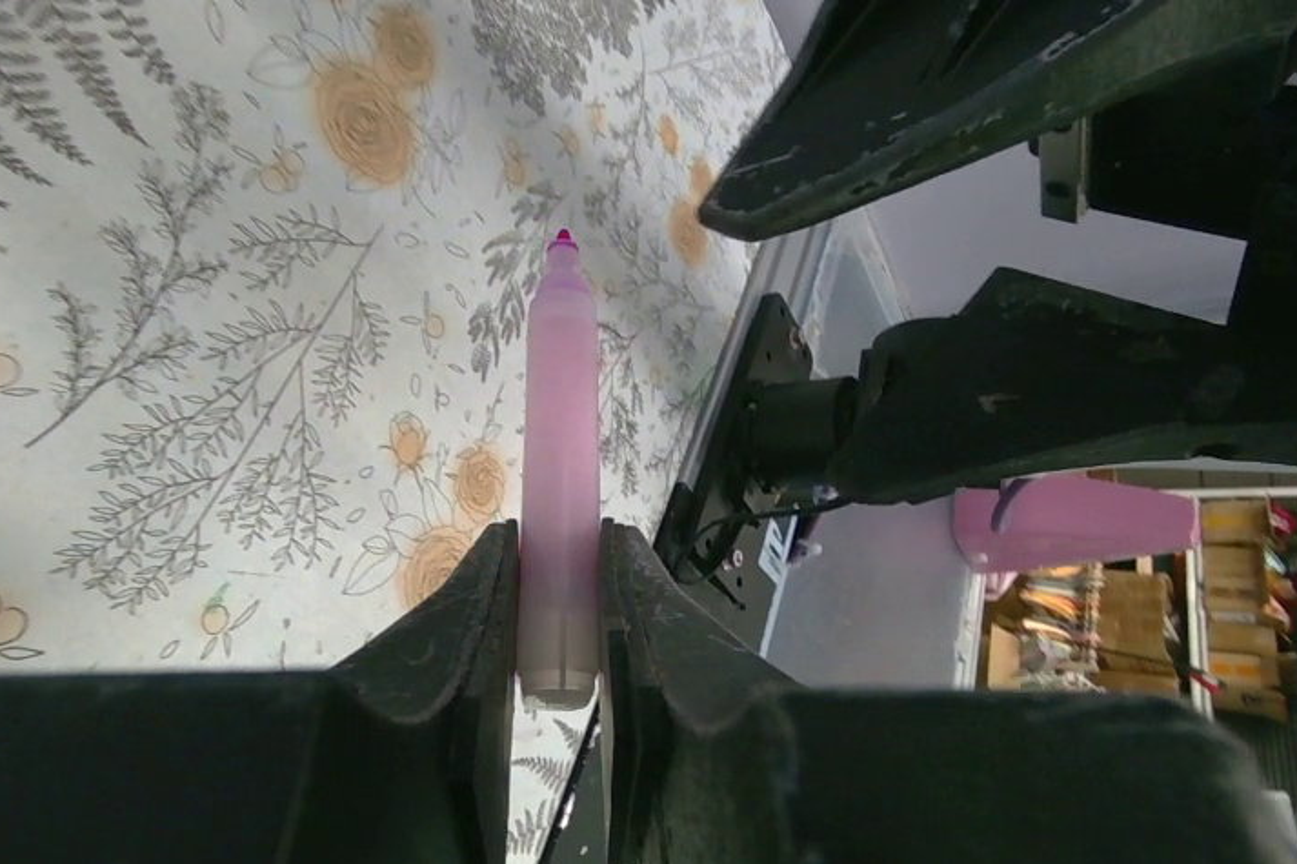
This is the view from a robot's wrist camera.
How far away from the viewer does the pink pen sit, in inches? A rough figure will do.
5

